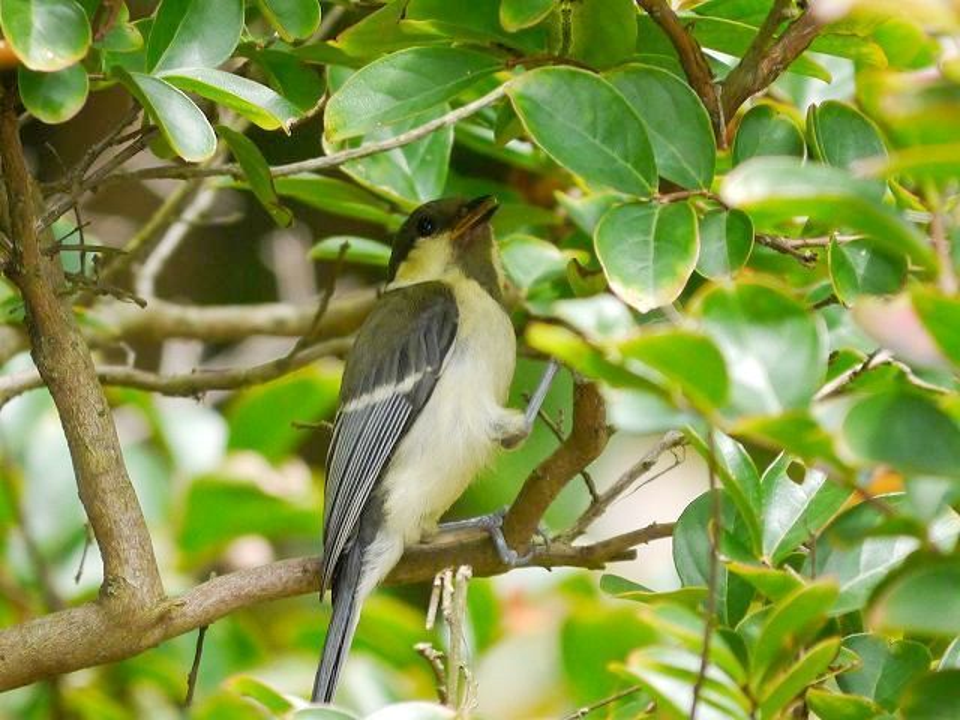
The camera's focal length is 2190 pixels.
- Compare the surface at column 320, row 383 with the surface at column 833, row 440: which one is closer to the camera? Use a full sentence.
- Between the surface at column 833, row 440 and the surface at column 320, row 383, the nearer to the camera turns out to be the surface at column 833, row 440.
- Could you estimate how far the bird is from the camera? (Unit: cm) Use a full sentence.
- Measured from the camera, the bird is 60 cm away.
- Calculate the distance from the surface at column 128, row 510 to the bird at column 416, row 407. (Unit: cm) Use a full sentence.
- As the crow flies, the surface at column 128, row 510 to the bird at column 416, row 407 is 14 cm.
